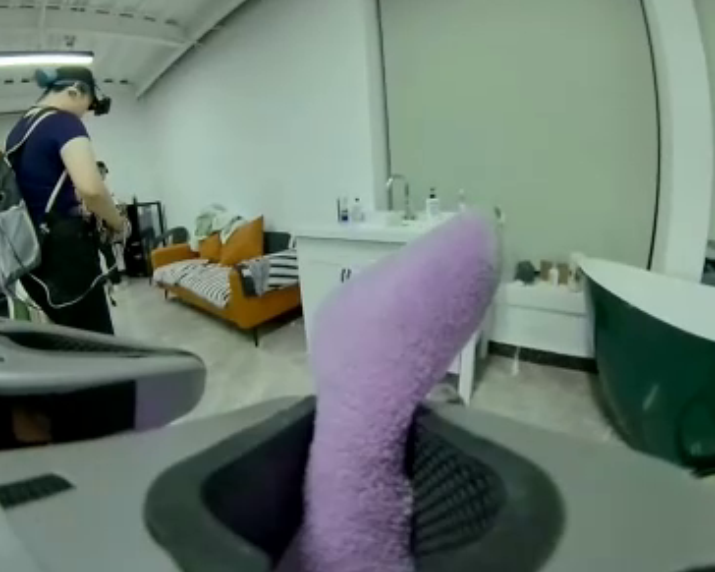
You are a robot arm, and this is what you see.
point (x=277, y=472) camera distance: 0.081 metres
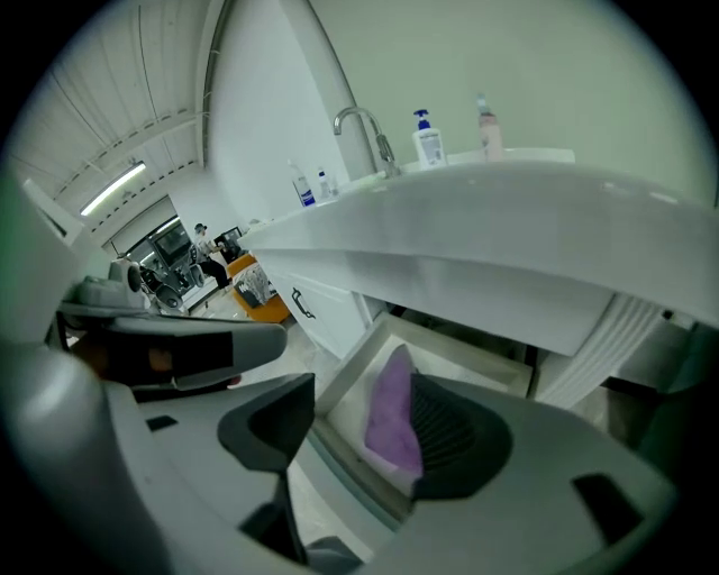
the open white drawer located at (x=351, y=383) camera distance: 0.284 metres
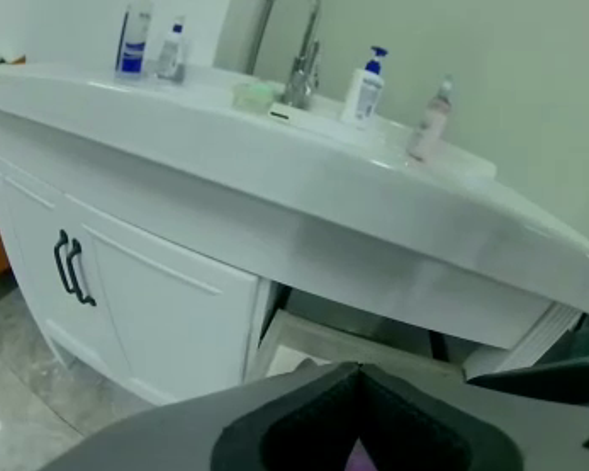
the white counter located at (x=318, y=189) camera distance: 0.153 metres
